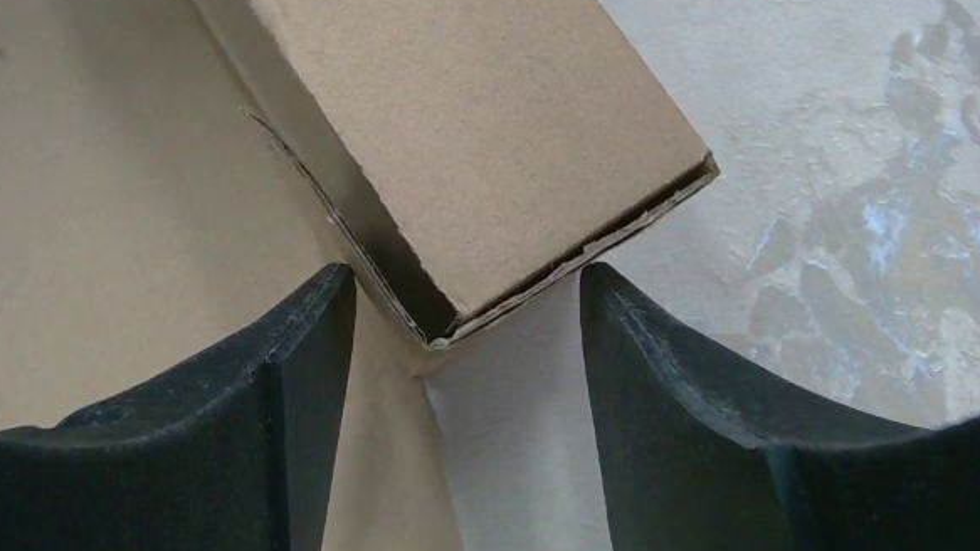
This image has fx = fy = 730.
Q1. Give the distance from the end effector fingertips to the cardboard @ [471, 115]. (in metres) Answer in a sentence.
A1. The cardboard @ [471, 115] is located 0.047 metres from the end effector's fingertips.

